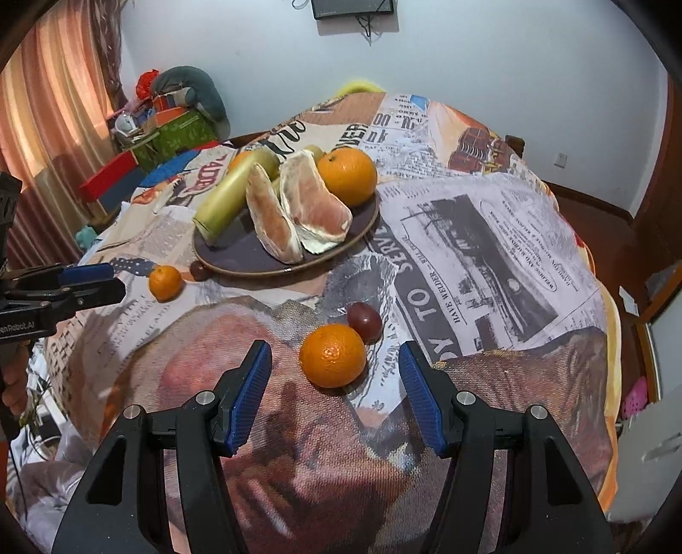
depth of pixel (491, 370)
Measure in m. around 0.146 m
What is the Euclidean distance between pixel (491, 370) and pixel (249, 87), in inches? around 69.0 in
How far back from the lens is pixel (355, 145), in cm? around 41.1 cm
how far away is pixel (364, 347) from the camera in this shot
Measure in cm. around 13.8 cm
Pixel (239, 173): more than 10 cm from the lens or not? yes
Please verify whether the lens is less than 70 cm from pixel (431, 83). no
